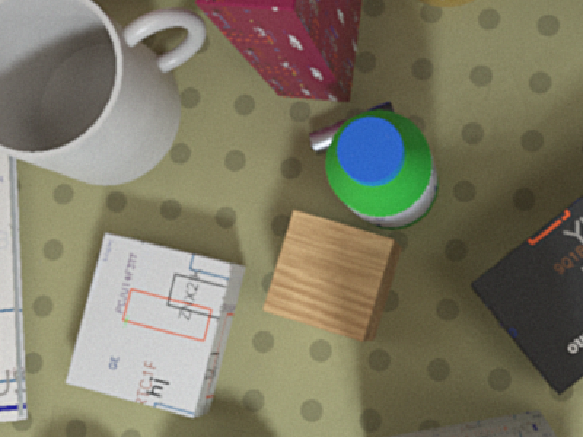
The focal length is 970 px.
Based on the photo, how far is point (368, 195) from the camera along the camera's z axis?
0.459 metres

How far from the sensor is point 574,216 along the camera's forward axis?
1.504 feet

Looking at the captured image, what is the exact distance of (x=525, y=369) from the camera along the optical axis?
1.716 ft

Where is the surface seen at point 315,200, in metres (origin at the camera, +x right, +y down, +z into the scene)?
(0.014, -0.011, 0.556)

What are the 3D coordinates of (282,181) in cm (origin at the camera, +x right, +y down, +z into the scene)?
(-0.5, -2.2, 56.1)

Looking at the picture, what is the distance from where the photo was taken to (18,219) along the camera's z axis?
589 millimetres

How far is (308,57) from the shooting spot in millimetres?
468

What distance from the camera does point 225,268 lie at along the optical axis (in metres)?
0.531

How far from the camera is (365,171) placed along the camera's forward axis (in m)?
0.439

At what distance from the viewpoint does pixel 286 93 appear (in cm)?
55.7
